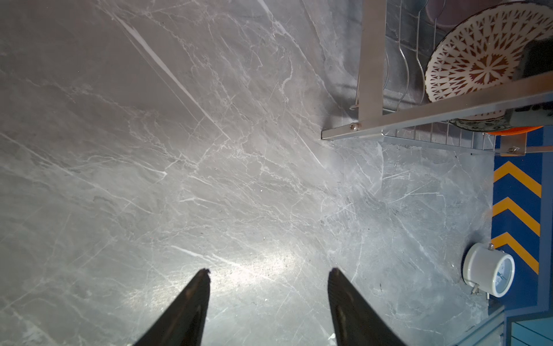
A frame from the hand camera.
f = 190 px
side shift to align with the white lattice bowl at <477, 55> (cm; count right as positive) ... +27.3
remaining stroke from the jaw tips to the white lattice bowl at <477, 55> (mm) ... 229
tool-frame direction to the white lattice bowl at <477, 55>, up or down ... up
